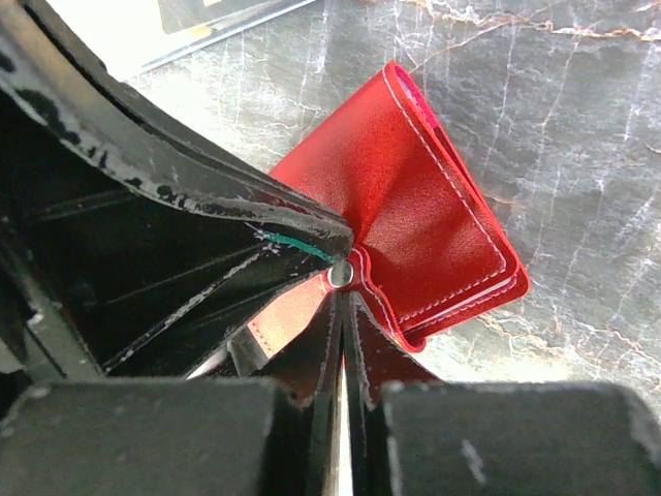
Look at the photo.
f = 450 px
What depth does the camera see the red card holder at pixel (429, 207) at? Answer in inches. 5 in
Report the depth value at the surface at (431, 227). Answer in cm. 13 cm
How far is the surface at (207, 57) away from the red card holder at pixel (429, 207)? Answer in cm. 11 cm
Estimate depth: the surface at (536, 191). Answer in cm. 13 cm
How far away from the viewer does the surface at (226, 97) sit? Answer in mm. 181 mm
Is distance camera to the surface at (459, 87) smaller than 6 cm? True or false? false
